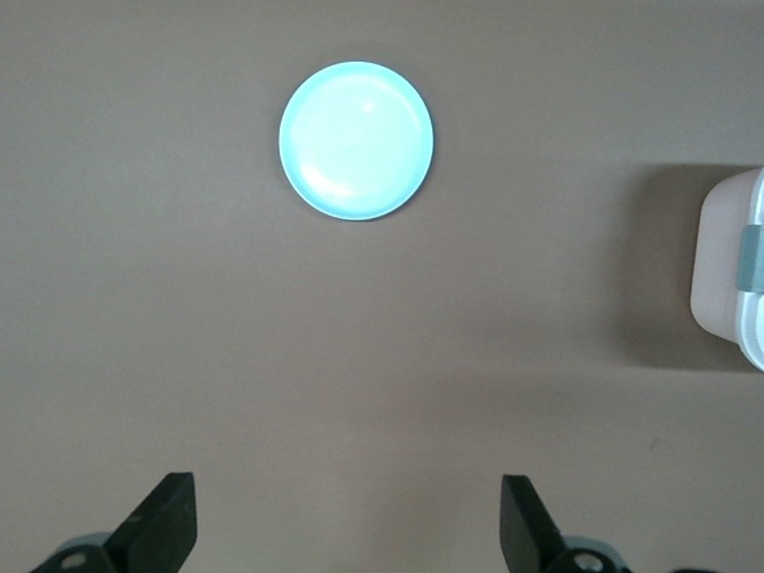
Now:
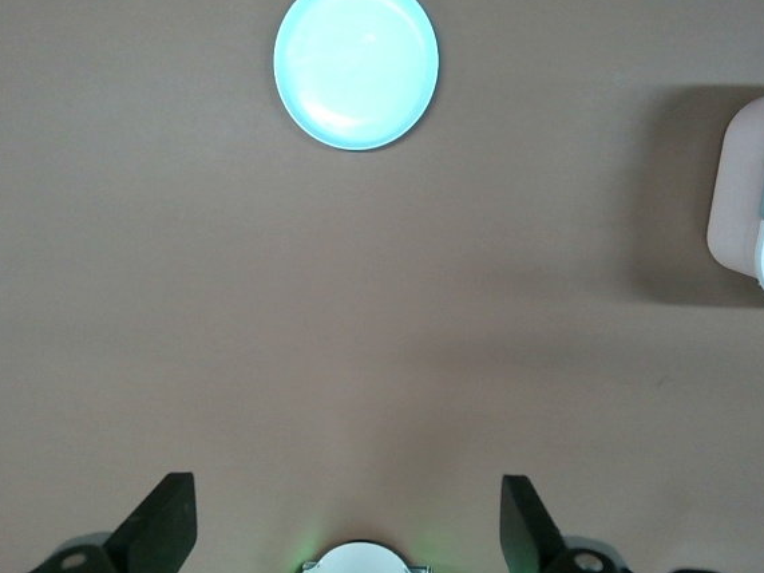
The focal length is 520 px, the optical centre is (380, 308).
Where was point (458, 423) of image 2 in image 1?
[453, 486]
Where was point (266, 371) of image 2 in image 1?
[263, 432]
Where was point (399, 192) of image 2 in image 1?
[396, 259]
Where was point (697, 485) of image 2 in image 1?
[695, 551]
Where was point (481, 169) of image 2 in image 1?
[473, 238]
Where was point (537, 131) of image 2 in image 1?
[526, 204]
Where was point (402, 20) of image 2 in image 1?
[399, 103]
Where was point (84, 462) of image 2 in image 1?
[75, 525]
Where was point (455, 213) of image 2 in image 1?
[449, 279]
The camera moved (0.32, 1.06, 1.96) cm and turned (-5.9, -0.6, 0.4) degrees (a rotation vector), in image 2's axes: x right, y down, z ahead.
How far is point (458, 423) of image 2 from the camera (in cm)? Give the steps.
In image 1: (453, 486)
Lens distortion: small
With the camera's turn undone = (453, 486) rotated by (5.9, 0.6, -0.4) degrees = (457, 428)
Parallax in y = 428 − 423 = 5 px, too small to triangulate
Depth by eye ≈ 69.6 cm
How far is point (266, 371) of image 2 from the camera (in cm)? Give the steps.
In image 1: (263, 432)
Lens distortion: small
With the camera's turn undone = (263, 432) rotated by (5.9, 0.6, -0.4) degrees = (272, 377)
Parallax in x = 272 − 266 = 6 px, too small to triangulate
Depth by eye ≈ 68.7 cm
